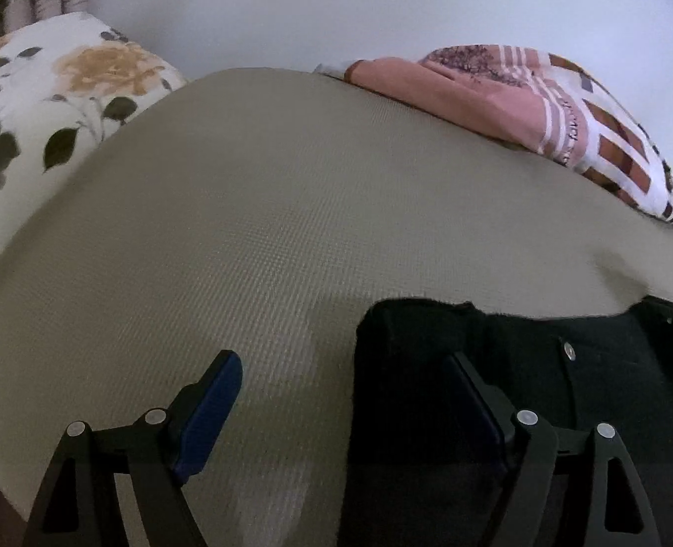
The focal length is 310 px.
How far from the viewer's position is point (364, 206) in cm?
20.7

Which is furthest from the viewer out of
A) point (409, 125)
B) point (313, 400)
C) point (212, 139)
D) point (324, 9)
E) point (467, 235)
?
point (324, 9)

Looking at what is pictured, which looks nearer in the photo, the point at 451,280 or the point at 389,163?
the point at 451,280

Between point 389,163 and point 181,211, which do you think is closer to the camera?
point 181,211

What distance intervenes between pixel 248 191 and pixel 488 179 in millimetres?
215

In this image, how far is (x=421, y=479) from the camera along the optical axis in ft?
0.275

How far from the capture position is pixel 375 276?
171mm

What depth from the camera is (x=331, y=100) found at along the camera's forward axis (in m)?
0.323

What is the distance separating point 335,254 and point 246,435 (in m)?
0.109

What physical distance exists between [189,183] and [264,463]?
0.191m

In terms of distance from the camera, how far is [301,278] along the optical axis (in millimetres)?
164

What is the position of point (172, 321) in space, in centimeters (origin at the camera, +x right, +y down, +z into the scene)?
(-8.3, 2.5, 13.8)

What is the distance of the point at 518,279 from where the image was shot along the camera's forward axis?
0.184 metres

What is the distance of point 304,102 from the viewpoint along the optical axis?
0.310m

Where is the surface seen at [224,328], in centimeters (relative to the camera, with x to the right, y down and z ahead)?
(-5.4, 2.7, 14.1)

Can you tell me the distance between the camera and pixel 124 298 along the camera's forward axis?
0.141 m

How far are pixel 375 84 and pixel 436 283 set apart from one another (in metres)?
0.319

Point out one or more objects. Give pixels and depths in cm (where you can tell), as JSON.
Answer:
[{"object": "black pants", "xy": [513, 382], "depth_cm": 10.1}, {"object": "beige bed", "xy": [290, 212], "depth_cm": 19.4}, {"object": "floral pillow", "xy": [17, 124]}]
